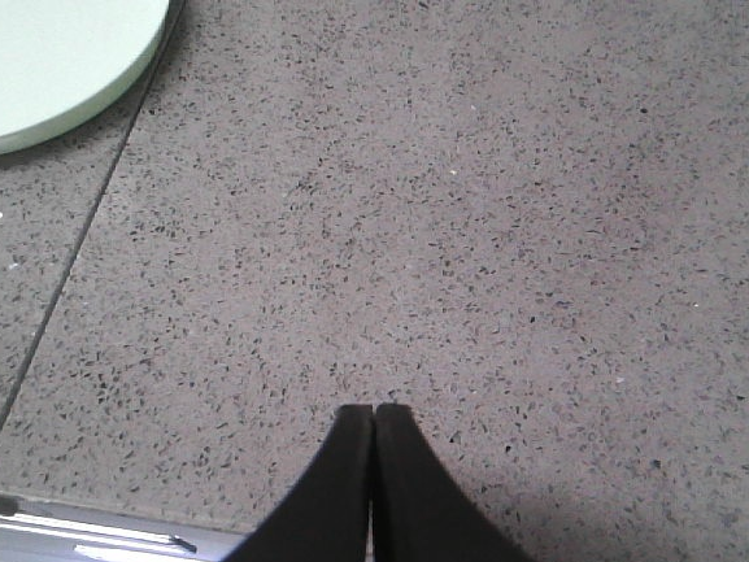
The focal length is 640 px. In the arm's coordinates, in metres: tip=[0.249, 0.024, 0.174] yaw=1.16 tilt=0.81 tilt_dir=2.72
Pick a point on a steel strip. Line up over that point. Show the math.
Steel strip: at (79, 532)
Going straight down, the gripper lands at: (375, 452)
Gap right in the picture ≈ -0.096 m
Gap up in the picture ≈ -0.005 m
Picture right, in the arm's axes = (cos(yaw), sin(yaw)) = (cos(1.16), sin(1.16)) = (0.399, 0.917)
Picture up, in the arm's axes = (-sin(yaw), cos(yaw)) = (-0.917, 0.399)
Move = gap right × picture right + gap up × picture up = -0.096 × (0.399, 0.917) + (-0.005) × (-0.917, 0.399) = (-0.034, -0.090) m
Goal = tip + move = (0.249, 0.024) + (-0.034, -0.090) = (0.215, -0.066) m
Distance to move = √((-0.034)² + (-0.090)²) = 0.096 m
Lined up before moving (within 0.02 m)? 0.096 ≥ 0.02, so no
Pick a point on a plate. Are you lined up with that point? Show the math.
Plate: at (52, 66)
Going straight down, the gripper lands at: (375, 452)
Gap right in the picture ≈ -0.150 m
Gap up in the picture ≈ 0.201 m
Picture right, in the arm's axes = (cos(yaw), sin(yaw)) = (cos(1.16), sin(1.16)) = (0.399, 0.917)
Picture up, in the arm's axes = (-sin(yaw), cos(yaw)) = (-0.917, 0.399)
Move = gap right × picture right + gap up × picture up = -0.150 × (0.399, 0.917) + 0.201 × (-0.917, 0.399) = (-0.244, -0.057) m
Goal = tip + move = (0.249, 0.024) + (-0.244, -0.057) = (0.005, -0.033) m
Distance to move = √((-0.244)² + (-0.057)²) = 0.251 m
Lined up (within 0.02 m)? 0.251 ≥ 0.02, so no
